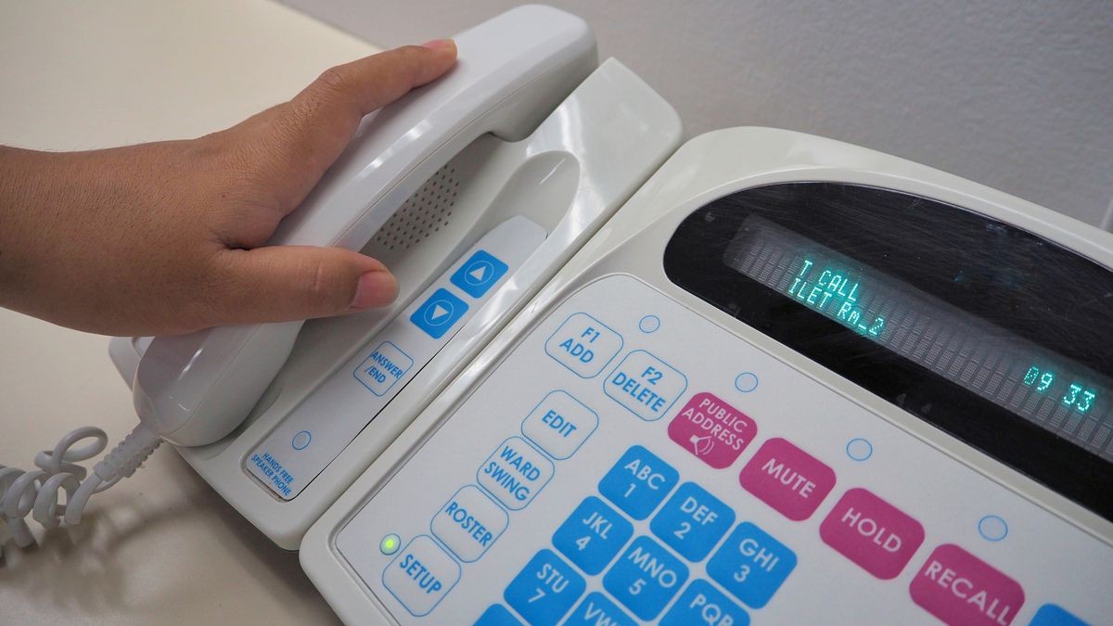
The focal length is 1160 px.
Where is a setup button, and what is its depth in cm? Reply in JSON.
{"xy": [421, 575], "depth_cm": 34.1}
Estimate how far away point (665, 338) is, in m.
0.36
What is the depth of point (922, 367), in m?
0.33
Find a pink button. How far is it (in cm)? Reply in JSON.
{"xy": [872, 533], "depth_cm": 31.2}
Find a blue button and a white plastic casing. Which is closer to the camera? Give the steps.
Blue button: at (751, 565), depth ≈ 31.6 cm
White plastic casing: at (486, 198), depth ≈ 41.2 cm
Comparison: 31.6 < 41.2
Closer to the camera: blue button
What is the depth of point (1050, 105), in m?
0.39
